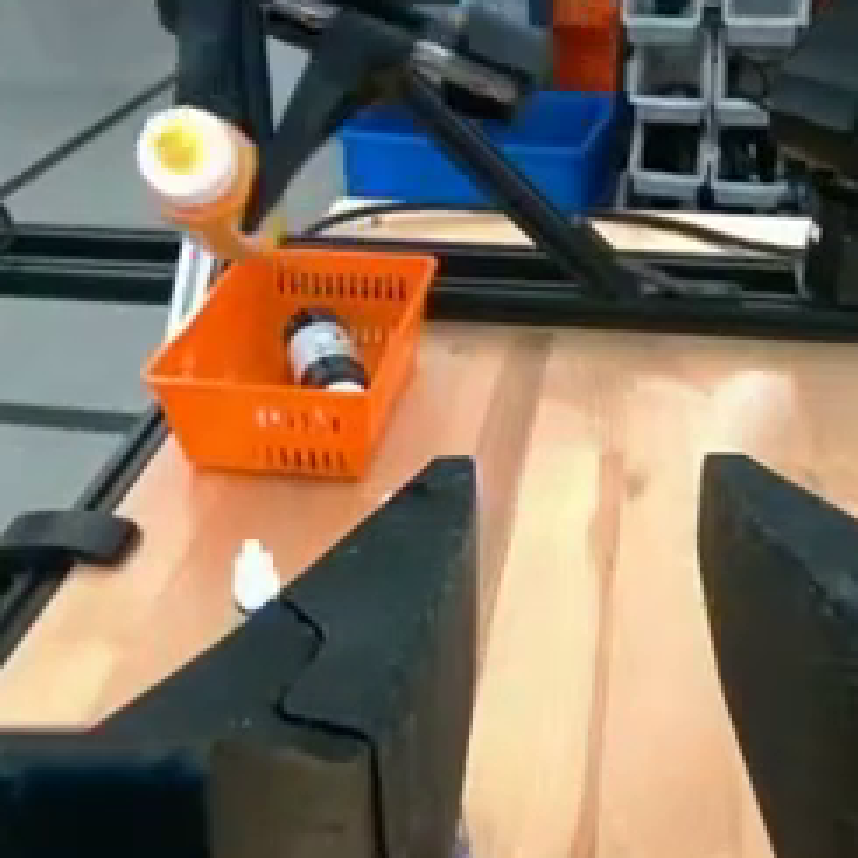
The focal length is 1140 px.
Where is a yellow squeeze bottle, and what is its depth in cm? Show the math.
Pixel: (194, 148)
Opposite edges: (162, 206), (253, 161)
Size in pixels = √((253 − 162)² + (206 − 161)²) = 102 px
Actual size ≈ 3.3 cm
Distance = focal length × actual size ÷ size in pixels = 1140 × 3.3 ÷ 102 = 36.9 cm
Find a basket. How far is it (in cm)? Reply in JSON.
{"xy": [253, 425], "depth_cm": 53.3}
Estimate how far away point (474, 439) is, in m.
0.575
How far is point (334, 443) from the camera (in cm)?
53.3
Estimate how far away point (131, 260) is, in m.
0.730
